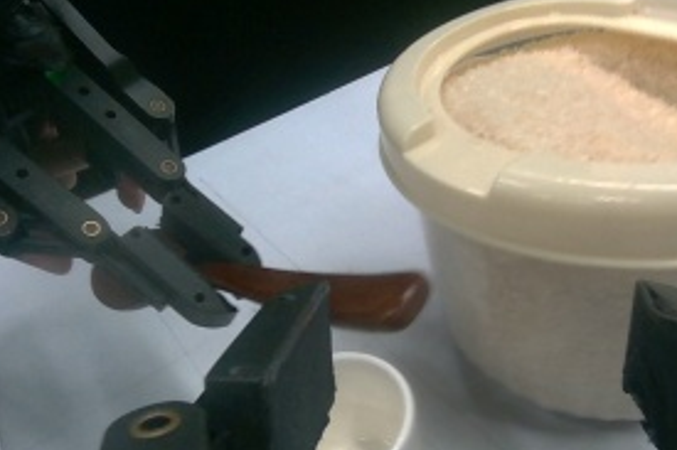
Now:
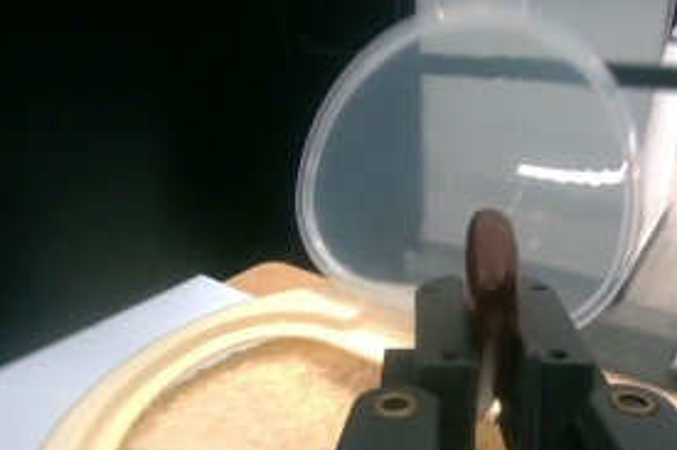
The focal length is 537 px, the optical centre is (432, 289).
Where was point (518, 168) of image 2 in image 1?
out of view
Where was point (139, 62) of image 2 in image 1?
out of view
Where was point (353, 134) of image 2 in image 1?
out of view
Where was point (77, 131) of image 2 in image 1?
out of view
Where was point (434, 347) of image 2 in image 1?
on the gripper
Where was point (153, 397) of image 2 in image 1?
[457, 57]
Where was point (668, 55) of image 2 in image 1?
out of view
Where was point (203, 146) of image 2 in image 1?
out of view
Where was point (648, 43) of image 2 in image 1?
out of view
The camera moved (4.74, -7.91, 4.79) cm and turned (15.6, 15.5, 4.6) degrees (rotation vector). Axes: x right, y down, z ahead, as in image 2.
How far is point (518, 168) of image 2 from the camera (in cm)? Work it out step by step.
Match in image 1: out of view, so can't triangulate
Depth ≈ 21.5 cm
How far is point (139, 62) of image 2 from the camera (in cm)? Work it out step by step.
Match in image 1: out of view, so can't triangulate
Depth ≈ 108.5 cm
